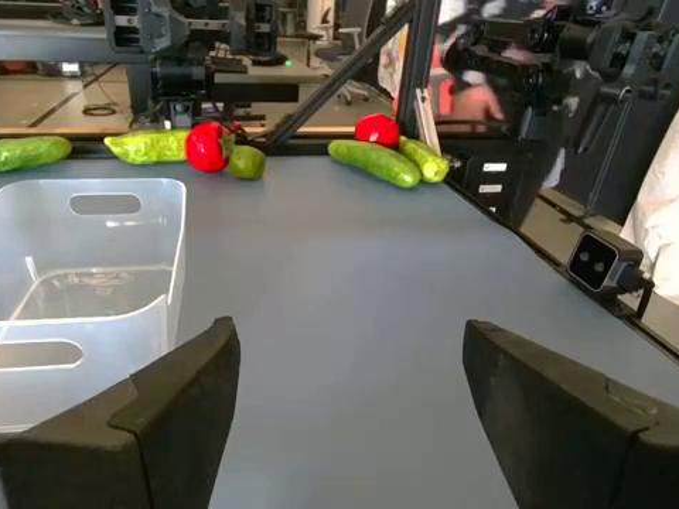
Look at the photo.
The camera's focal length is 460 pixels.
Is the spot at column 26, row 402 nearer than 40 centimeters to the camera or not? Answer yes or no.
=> Yes
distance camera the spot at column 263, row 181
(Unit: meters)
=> 0.62 meters.
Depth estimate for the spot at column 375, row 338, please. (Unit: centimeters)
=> Depth: 35 centimeters.
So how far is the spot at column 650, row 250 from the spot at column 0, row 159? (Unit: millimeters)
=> Somewhere around 2910 millimeters.
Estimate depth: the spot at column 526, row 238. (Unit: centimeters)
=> The spot at column 526, row 238 sits about 52 centimeters away.
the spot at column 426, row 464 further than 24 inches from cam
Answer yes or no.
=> No
